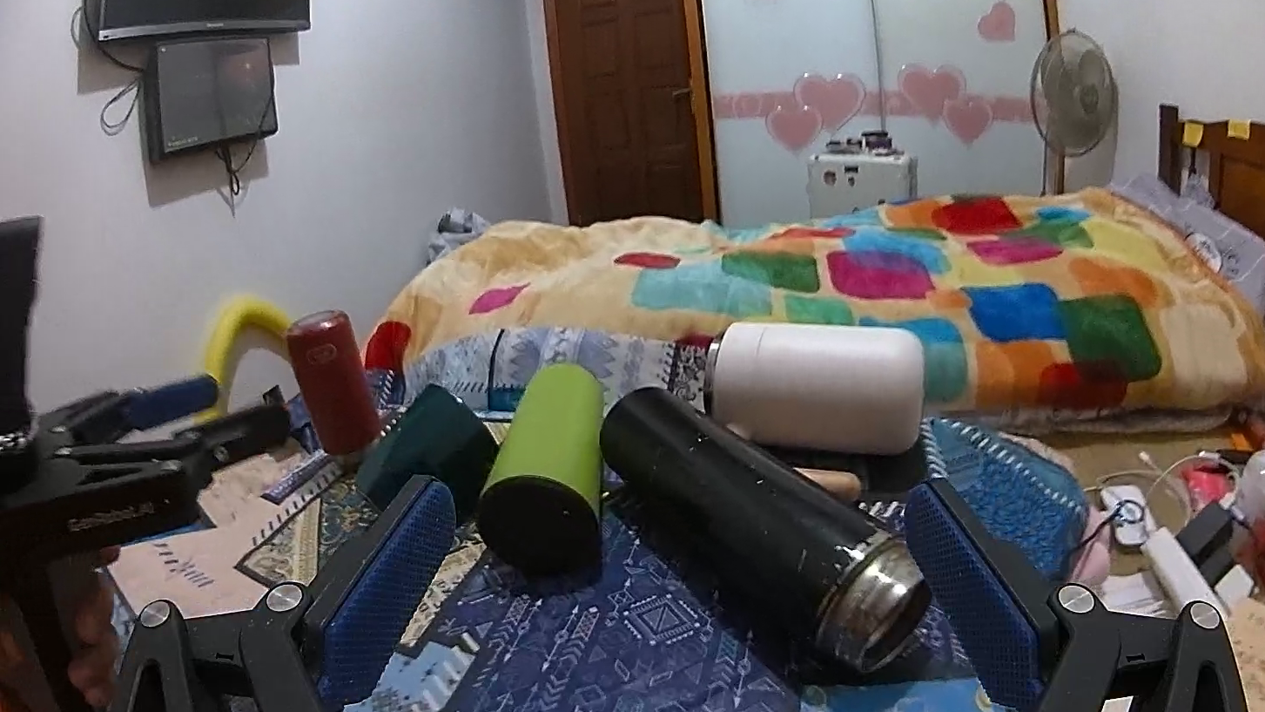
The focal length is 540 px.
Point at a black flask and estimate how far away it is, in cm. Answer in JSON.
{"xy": [756, 525], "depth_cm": 21.6}
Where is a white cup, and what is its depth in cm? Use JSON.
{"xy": [819, 387], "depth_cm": 31.6}
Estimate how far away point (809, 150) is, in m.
2.026
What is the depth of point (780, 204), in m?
2.136
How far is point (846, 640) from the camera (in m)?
0.172
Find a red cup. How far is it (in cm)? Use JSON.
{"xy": [329, 383], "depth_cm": 34.9}
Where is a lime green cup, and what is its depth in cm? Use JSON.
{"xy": [547, 478], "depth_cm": 25.0}
